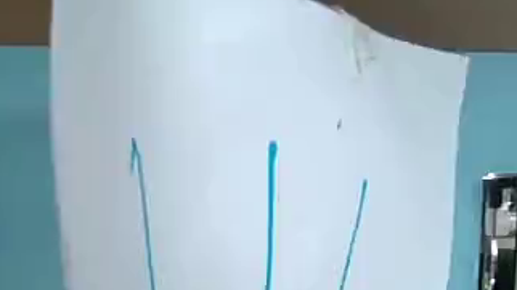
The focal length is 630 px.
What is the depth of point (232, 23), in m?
0.237
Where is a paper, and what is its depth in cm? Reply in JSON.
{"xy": [254, 146], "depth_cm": 24.1}
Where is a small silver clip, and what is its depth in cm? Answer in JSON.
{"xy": [511, 261], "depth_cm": 32.7}
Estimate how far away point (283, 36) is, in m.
0.243
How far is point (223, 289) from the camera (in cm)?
24.7
